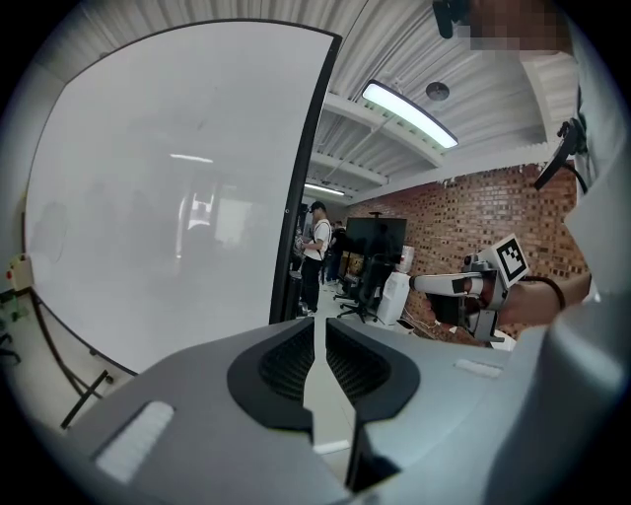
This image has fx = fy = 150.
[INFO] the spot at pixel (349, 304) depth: 102.6 inches
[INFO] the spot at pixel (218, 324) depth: 7.5 inches
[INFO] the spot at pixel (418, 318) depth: 74.4 inches
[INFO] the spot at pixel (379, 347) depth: 2.1 inches
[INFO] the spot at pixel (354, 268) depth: 126.2 inches
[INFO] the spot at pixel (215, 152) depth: 6.4 inches
